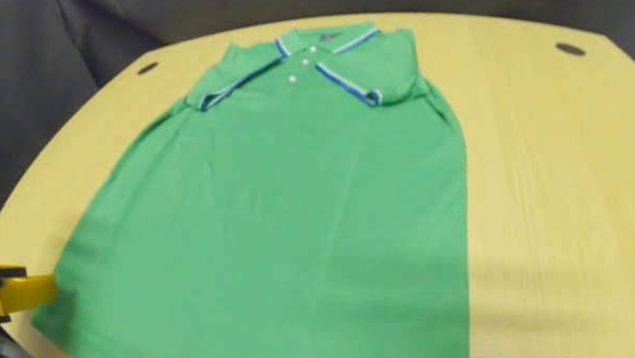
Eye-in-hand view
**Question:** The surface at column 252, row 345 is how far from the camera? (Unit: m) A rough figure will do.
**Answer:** 0.19 meters

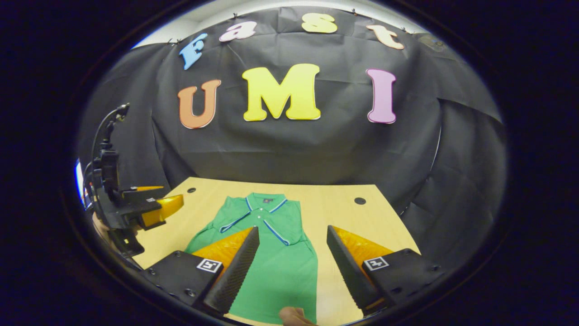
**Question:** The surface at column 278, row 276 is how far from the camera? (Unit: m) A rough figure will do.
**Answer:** 0.27 meters

